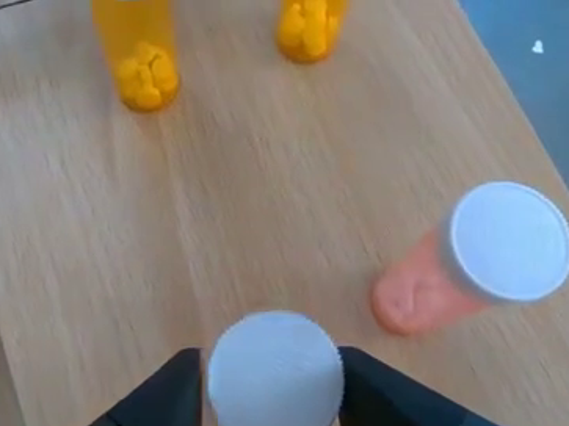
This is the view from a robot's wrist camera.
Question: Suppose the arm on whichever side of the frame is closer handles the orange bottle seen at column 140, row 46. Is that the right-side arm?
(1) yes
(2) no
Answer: 2

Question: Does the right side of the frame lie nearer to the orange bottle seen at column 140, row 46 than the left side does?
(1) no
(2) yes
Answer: 1

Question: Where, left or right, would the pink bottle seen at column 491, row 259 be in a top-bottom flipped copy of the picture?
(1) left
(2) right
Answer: 2

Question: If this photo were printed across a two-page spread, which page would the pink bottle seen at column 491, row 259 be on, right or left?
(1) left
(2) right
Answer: 2

